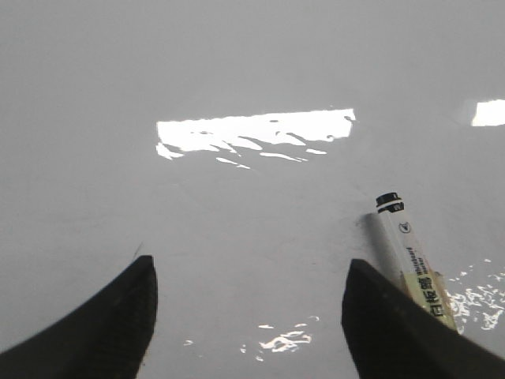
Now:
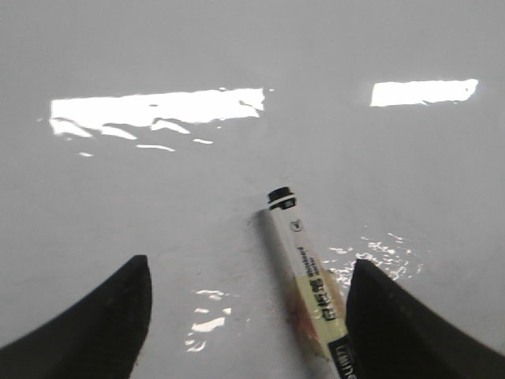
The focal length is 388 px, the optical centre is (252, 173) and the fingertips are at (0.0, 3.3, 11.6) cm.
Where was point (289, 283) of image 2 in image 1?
[396, 282]
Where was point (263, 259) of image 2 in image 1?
[371, 257]
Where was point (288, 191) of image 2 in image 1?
[396, 196]
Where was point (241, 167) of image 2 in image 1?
[348, 175]
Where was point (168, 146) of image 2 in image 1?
[287, 155]
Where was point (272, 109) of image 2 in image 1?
[376, 124]
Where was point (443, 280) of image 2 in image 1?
out of view
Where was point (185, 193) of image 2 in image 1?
[300, 195]
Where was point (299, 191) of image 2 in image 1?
[405, 198]
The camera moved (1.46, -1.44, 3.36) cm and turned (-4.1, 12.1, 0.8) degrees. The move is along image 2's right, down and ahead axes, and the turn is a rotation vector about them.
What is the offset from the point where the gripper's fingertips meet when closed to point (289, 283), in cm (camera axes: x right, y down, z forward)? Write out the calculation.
In image 1: (396, 282)
Lens distortion: small
Corrected for the turn = (396, 282) rotated by (4.1, -12.1, -0.8) degrees = (308, 246)
Disparity in y = 246 - 283 = -37 px
Pixels from centre = 246 - 173 = 73 px
Depth = (focal length * move down - pixels from centre * move ahead) / disparity = (388 * (-1.44) - 73 * 3.36) / (-37) = (-558.72 - 245.28) / (-37) = -804 / (-37) = 21.7 cm
Right of the camera = (x - centre x) * depth / focal length = (289 - 252) * 21.7 / 388 = 2.1 cm
Down from the camera = (y - centre y) * depth / focal length = (283 - 173) * 21.7 / 388 = 6.2 cm
From the fingertips = (right, down, depth) - fingertips = (2.1, 6.2, 21.7) - (0.0, 3.3, 11.6) = (2.1, 2.9, 10.1) cm
If I closed now, would that point be between the fingertips? no
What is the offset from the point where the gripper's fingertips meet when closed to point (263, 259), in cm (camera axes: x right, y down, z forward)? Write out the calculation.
In image 1: (371, 257)
Lens distortion: small
Corrected for the turn = (371, 257) rotated by (4.1, -12.1, -0.8) degrees = (286, 224)
Disparity in y = 224 - 259 = -35 px
Pixels from centre = 224 - 173 = 51 px
Depth = (focal length * move down - pixels from centre * move ahead) / disparity = (388 * (-1.44) - 51 * 3.36) / (-35) = (-558.72 - 171.36) / (-35) = -730.08 / (-35) = 20.9 cm
Right of the camera = (x - centre x) * depth / focal length = (263 - 252) * 20.9 / 388 = 0.6 cm
Down from the camera = (y - centre y) * depth / focal length = (259 - 173) * 20.9 / 388 = 4.6 cm
From the fingertips = (right, down, depth) - fingertips = (0.6, 4.6, 20.9) - (0.0, 3.3, 11.6) = (0.6, 1.3, 9.3) cm
If I closed now, would that point be between the fingertips? no
